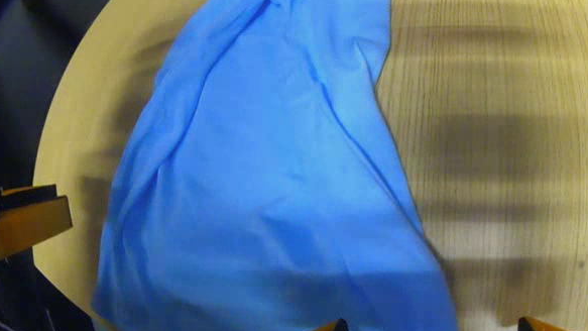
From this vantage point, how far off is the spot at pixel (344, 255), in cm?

15.8 cm

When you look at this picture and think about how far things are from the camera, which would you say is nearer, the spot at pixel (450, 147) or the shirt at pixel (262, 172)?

The spot at pixel (450, 147)

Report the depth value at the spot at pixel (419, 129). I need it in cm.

16.6 cm

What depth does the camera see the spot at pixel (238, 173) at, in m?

0.201 m

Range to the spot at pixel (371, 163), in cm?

16.7 cm

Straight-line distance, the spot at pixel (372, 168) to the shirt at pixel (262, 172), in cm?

6.7 cm

